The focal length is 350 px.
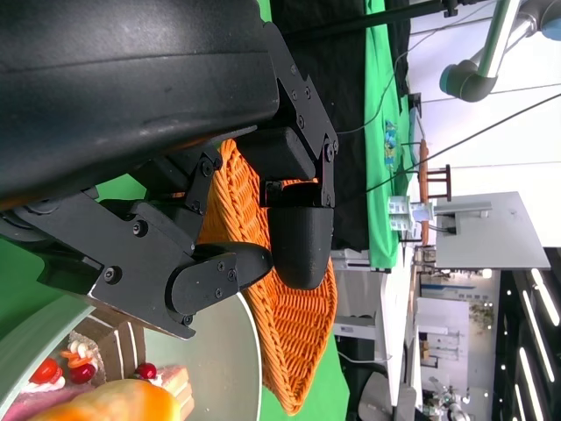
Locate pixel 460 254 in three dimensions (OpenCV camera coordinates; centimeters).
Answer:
(64.8, 16.1, 126.5)

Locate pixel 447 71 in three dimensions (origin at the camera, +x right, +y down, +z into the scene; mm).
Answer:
(646, -559, 1360)

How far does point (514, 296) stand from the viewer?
4997 mm

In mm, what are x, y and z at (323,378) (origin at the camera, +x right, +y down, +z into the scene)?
(74, 332, 678)

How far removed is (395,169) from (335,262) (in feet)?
1.12

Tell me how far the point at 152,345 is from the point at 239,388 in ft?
0.25

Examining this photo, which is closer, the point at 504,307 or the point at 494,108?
the point at 494,108

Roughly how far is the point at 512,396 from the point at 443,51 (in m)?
5.45

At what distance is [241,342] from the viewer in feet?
0.89

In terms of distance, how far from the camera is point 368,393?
5.745 feet

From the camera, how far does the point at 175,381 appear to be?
0.26m

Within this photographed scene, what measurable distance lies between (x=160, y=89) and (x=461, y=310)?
240.83 inches

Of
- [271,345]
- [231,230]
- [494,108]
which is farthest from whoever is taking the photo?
[494,108]

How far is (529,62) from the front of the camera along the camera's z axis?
4.958 ft

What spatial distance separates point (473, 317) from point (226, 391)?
5.93 m

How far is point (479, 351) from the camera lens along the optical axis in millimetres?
5160

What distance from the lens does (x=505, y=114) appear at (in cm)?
169.3

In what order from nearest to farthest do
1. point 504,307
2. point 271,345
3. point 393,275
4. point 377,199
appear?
point 271,345 → point 377,199 → point 393,275 → point 504,307

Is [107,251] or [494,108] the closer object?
[107,251]

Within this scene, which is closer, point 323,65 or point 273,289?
point 273,289

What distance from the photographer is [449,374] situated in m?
5.35

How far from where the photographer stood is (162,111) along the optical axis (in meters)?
0.07
